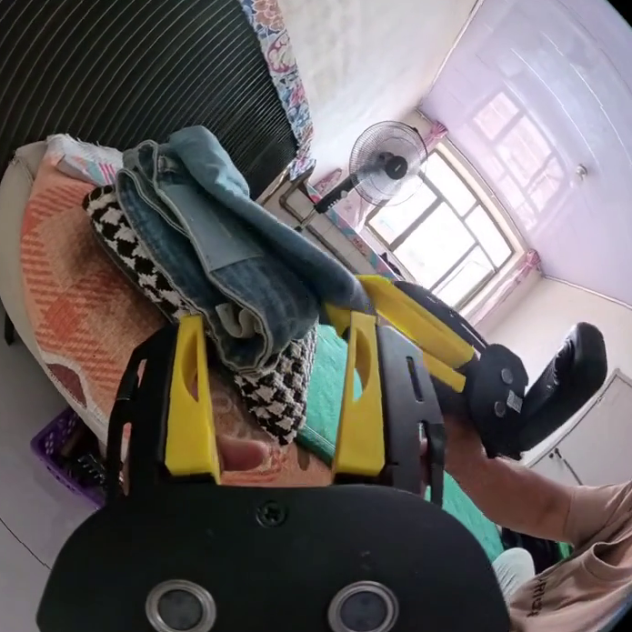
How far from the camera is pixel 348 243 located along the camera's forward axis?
187.6 cm

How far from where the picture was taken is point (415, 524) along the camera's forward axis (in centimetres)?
4.5

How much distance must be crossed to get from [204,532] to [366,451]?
0.048m

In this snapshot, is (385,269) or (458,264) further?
(458,264)

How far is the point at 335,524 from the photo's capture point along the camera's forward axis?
45 millimetres

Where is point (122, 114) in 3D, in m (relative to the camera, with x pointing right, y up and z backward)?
(-0.384, 0.430, -0.329)

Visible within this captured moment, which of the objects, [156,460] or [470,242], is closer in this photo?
[156,460]

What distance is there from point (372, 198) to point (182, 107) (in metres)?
1.186

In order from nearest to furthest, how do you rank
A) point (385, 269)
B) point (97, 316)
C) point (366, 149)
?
point (97, 316) → point (366, 149) → point (385, 269)

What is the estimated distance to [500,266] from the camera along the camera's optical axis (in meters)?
4.001

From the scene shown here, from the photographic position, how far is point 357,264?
6.290ft

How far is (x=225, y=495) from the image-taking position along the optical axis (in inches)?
1.83

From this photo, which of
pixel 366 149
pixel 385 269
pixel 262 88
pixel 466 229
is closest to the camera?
pixel 262 88

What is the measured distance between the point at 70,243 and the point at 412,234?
439.2cm

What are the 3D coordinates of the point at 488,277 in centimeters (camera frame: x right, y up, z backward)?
(316.1, 68.1, -410.6)

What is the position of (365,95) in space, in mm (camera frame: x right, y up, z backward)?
(441, 1685, -1536)

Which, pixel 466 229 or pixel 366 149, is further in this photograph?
pixel 466 229

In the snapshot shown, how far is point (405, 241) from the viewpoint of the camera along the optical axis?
4006mm

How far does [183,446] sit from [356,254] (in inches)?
76.15

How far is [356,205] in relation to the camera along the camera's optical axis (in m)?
2.753

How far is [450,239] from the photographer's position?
3973 mm

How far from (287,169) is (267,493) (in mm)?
1585

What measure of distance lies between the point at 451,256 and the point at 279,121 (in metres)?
4.056
